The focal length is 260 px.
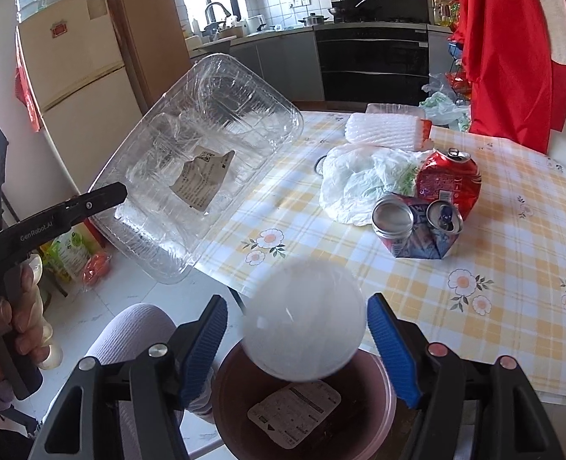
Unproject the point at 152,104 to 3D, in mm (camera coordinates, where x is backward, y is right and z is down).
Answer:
(-1073, -660, -624)

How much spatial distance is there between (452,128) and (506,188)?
852 millimetres

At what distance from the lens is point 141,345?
30.2 centimetres

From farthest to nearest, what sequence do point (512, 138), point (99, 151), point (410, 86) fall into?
1. point (410, 86)
2. point (99, 151)
3. point (512, 138)

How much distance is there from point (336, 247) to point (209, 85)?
0.808 feet

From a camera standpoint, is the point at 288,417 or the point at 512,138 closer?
the point at 288,417

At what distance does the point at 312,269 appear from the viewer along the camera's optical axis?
0.138 meters

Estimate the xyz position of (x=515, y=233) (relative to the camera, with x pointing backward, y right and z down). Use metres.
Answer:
(-0.275, 0.347, 0.003)

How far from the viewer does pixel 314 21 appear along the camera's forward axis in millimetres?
1855

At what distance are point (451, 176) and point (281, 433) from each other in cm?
48.4

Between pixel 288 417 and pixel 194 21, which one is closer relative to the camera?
pixel 288 417

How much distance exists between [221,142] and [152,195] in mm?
72

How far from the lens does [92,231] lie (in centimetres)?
122.7

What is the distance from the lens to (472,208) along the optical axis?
1.082 ft

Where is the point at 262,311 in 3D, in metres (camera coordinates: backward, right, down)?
(-0.128, -0.010, 0.041)

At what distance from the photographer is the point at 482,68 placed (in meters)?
0.373

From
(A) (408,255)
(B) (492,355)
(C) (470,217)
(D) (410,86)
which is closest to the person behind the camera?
(B) (492,355)

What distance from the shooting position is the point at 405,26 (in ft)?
4.152

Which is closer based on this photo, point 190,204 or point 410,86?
point 190,204

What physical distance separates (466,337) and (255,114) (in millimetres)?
303

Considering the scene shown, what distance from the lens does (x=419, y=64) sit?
4.679 feet

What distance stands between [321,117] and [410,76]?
4.731 feet

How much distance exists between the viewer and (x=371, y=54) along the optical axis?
1573 mm
